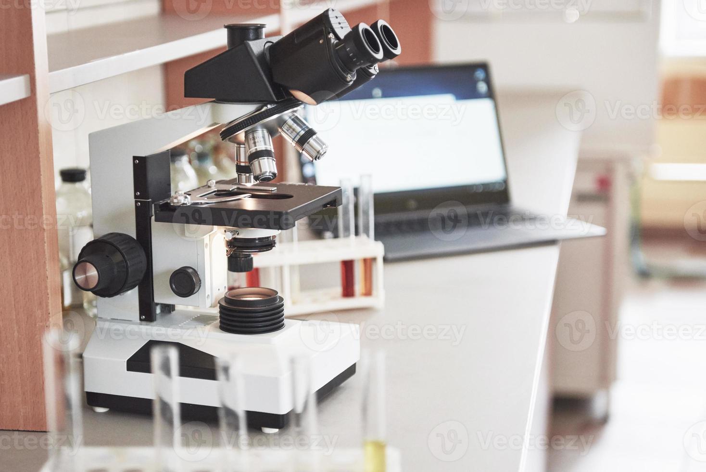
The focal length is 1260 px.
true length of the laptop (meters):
0.37
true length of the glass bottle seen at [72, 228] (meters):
0.14
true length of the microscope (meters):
0.37
